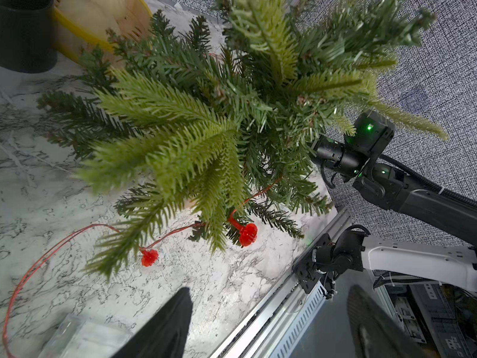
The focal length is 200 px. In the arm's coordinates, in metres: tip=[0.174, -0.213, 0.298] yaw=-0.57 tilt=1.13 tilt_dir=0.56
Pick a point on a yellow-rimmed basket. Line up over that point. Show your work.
Yellow-rimmed basket: at (75, 39)
Going straight down, the gripper lands at: (130, 296)
Offset right in the image ≈ -0.169 m
Offset up in the image ≈ 0.316 m
Image right, in the arm's axes = (cos(yaw), sin(yaw)) = (cos(-0.57), sin(-0.57)) = (0.842, -0.540)
Image up, in the arm's axes = (-sin(yaw), cos(yaw)) = (0.540, 0.842)
Move = offset right × image right + offset up × image up = -0.169 × (0.842, -0.540) + 0.316 × (0.540, 0.842) = (0.028, 0.357) m
Goal = tip + move = (0.174, -0.213) + (0.028, 0.357) = (0.202, 0.144) m
Length of the move = √(0.028² + 0.357²) = 0.358 m
Already lined up (within 0.02 m)? 0.358 ≥ 0.02, so no
